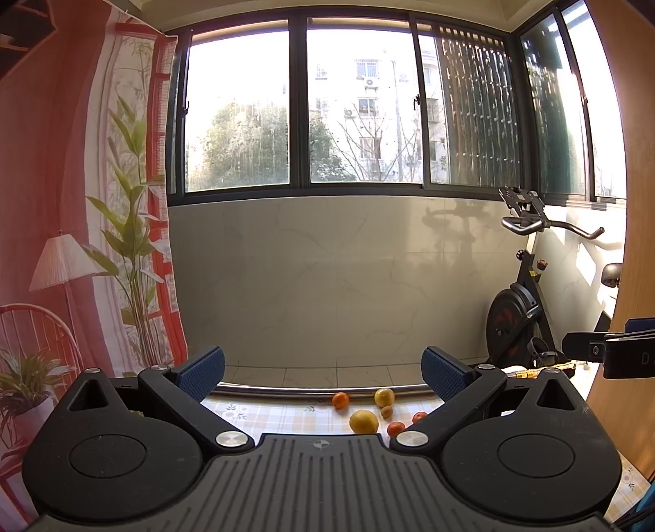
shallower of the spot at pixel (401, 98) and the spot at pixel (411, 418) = The spot at pixel (411, 418).
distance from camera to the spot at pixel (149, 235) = 0.913m.
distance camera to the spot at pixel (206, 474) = 0.048m.
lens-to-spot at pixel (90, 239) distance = 0.656m.
